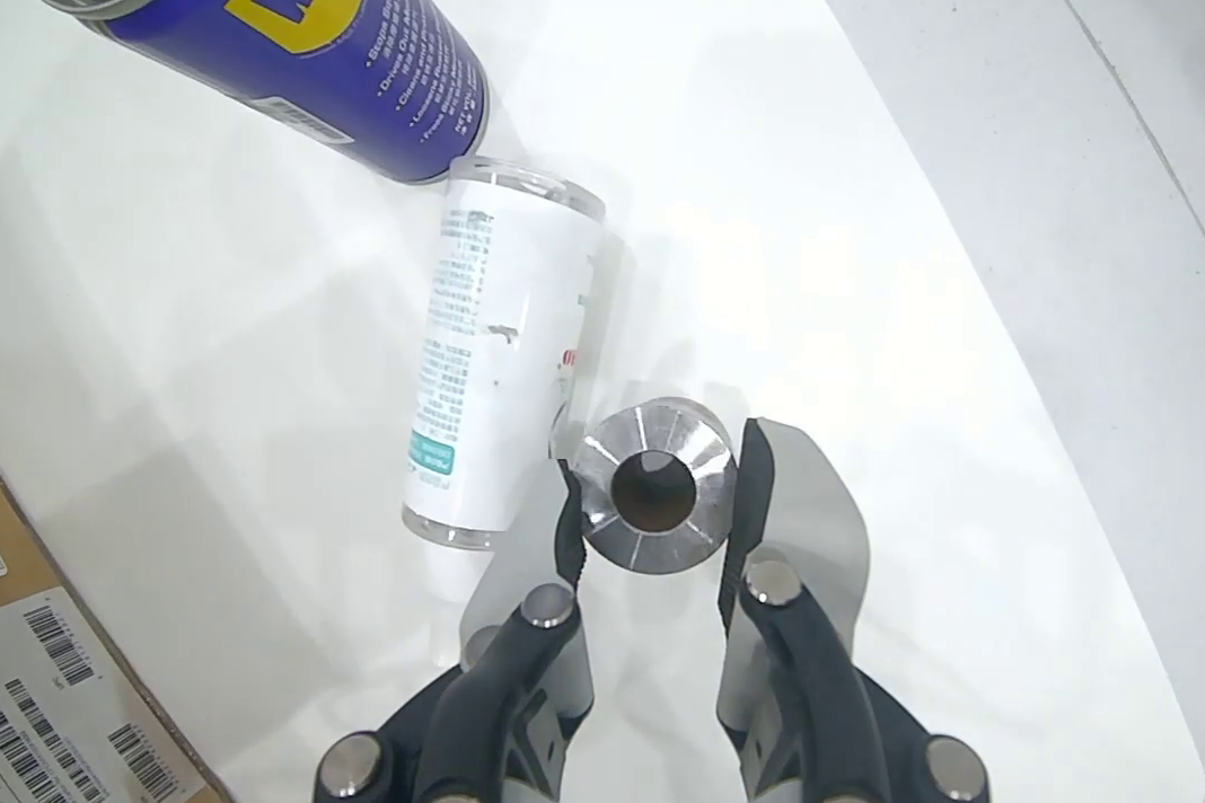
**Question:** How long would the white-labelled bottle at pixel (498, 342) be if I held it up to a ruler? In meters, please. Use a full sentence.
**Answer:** The true length of the white-labelled bottle at pixel (498, 342), not its pixel size, is 0.091 m.

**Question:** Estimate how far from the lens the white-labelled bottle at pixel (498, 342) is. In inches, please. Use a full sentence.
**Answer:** The camera is separated from the white-labelled bottle at pixel (498, 342) by 4.9 in.

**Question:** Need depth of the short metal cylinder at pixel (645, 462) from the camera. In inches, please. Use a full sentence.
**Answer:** The z-distance from the camera to the short metal cylinder at pixel (645, 462) is 4.5 in.

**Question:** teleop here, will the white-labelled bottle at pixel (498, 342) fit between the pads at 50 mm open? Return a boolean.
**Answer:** true

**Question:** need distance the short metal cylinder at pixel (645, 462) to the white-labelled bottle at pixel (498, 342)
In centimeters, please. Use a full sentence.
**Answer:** As the crow flies, the short metal cylinder at pixel (645, 462) to the white-labelled bottle at pixel (498, 342) is 4.4 cm.

